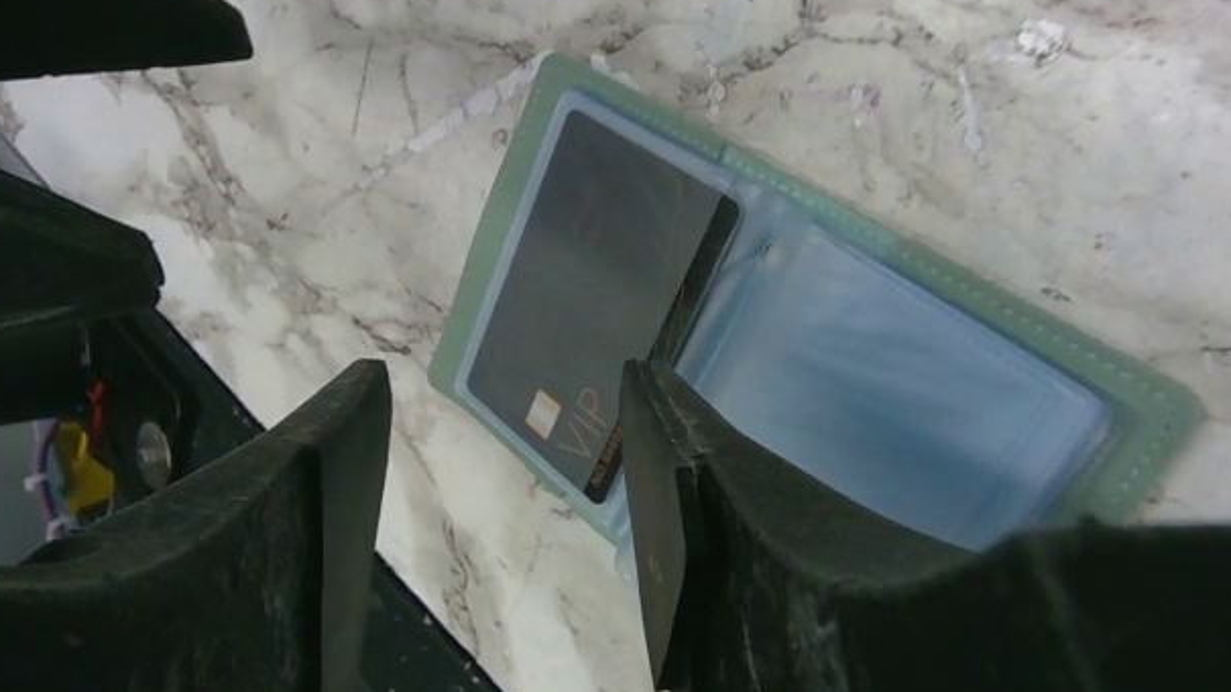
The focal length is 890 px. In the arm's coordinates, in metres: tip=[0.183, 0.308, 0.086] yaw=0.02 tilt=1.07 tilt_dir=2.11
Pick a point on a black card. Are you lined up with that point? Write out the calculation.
Black card: pixel (627, 220)
Going straight down, the gripper lands at: (710, 348)
Offset right in the image ≈ -0.022 m
Offset up in the image ≈ 0.028 m
Image right, in the arm's axes = (cos(yaw), sin(yaw)) = (cos(0.02), sin(0.02)) = (1.000, 0.020)
Image up, in the arm's axes = (-sin(yaw), cos(yaw)) = (-0.020, 1.000)
Move = offset right * image right + offset up * image up = -0.022 * (1.000, 0.020) + 0.028 * (-0.020, 1.000) = (-0.023, 0.028) m
Target = tip + move = (0.183, 0.308) + (-0.023, 0.028) = (0.160, 0.336) m
Distance to move = sqrt((-0.023)^2 + 0.028^2) = 0.036 m
Lined up (within 0.02 m)? 0.036 >= 0.02, so no
